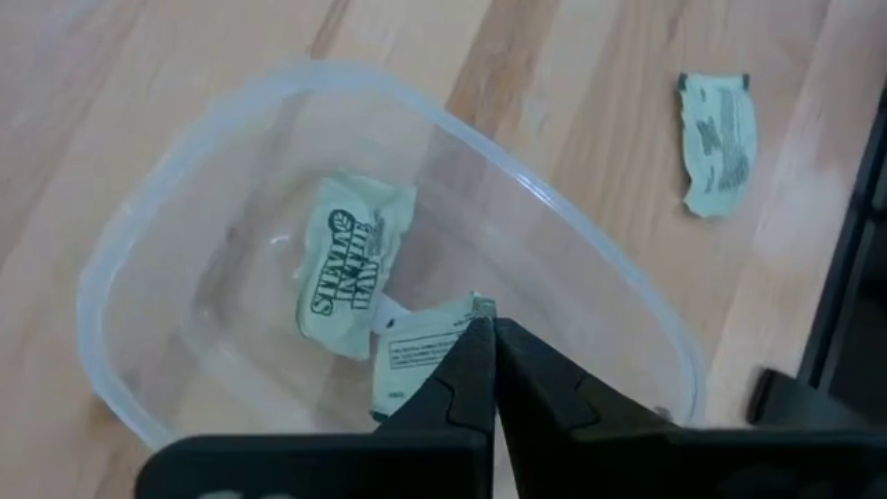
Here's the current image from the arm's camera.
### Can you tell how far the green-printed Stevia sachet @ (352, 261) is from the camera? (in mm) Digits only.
136

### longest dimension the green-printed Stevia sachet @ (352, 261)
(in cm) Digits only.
5.4

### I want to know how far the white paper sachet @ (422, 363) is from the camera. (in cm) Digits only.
11.9

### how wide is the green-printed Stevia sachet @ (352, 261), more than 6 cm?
No.

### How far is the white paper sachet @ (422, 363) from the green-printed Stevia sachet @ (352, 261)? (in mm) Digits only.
39

